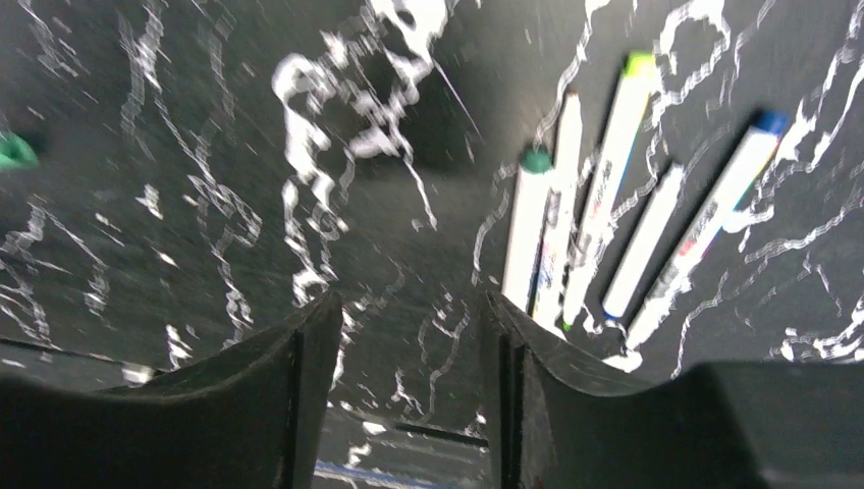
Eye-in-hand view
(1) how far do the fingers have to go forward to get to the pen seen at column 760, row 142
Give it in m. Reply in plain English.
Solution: Looking down the gripper's axis, the fingertips are behind the pen seen at column 760, row 142 by 0.053 m.
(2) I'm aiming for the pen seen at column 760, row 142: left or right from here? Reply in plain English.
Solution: In this image, the pen seen at column 760, row 142 sits on the gripper's right.
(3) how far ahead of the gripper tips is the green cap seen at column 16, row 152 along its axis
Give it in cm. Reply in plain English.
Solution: In the gripper's forward direction, the gap from the tips to the green cap seen at column 16, row 152 measures 7.6 cm.
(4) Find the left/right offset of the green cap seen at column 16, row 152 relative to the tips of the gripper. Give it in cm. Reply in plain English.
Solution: The lateral offset of the green cap seen at column 16, row 152 from the gripper fingertips is 17.3 cm left.
